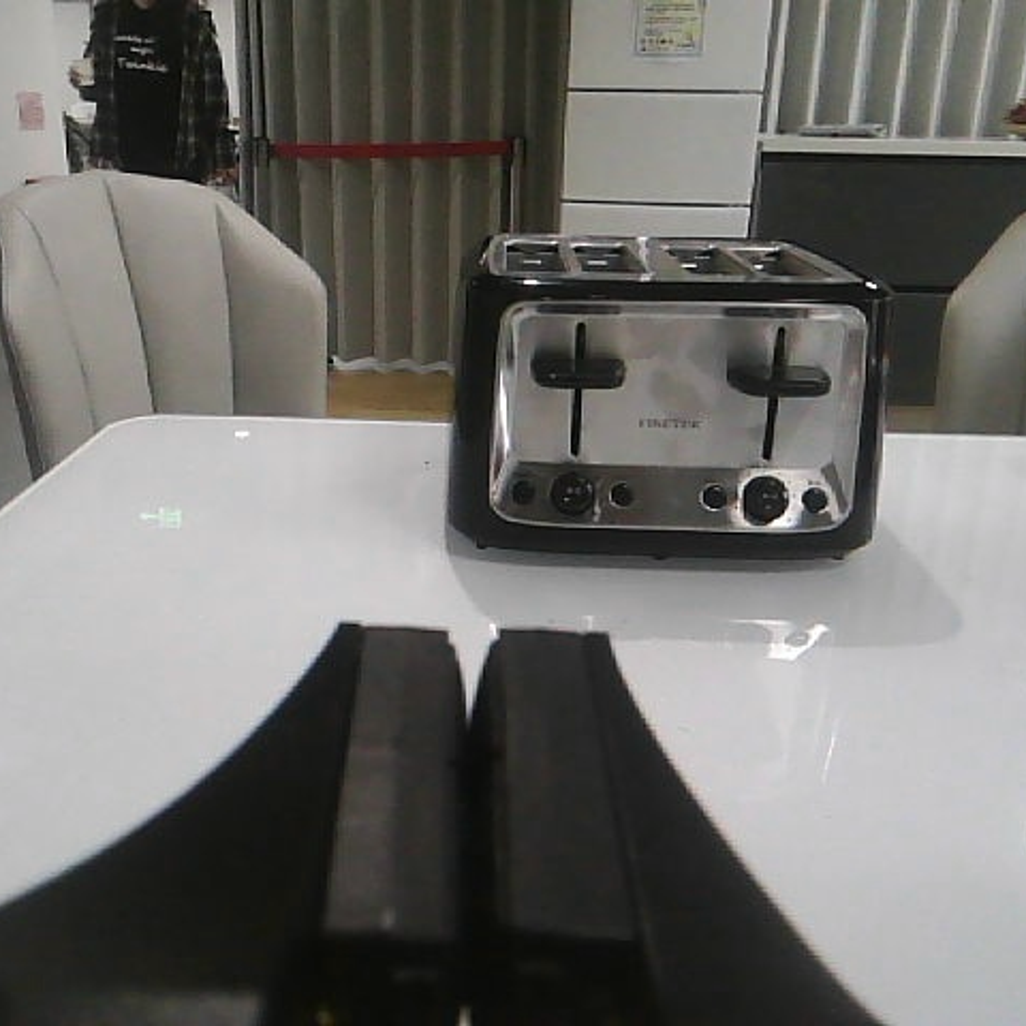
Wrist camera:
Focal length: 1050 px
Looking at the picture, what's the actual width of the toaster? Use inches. 9.9 inches
